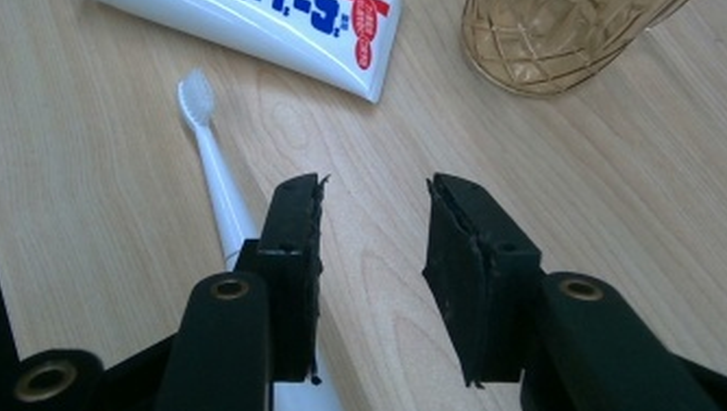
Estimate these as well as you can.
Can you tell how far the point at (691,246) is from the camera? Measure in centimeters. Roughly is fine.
21 cm.
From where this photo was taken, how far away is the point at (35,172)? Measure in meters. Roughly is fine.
Depth: 0.19 m.
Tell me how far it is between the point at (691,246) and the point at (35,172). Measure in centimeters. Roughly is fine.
Looks like 28 cm.
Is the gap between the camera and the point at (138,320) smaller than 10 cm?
no
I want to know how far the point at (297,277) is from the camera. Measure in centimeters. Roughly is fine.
7 cm or so.
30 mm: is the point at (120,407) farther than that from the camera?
yes
